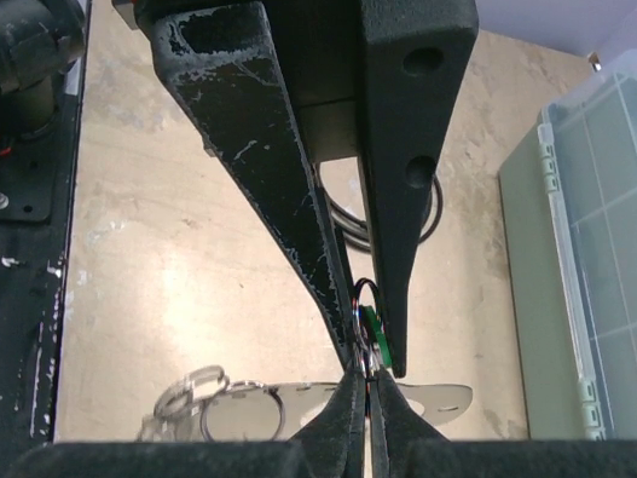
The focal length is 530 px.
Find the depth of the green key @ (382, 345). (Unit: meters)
0.159 m
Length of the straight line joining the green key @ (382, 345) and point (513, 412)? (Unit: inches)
16.0 in
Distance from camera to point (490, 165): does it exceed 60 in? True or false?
False
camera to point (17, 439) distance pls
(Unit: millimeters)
370 mm
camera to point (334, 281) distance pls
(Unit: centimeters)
14.5 cm
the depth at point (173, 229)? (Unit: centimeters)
47.4 cm
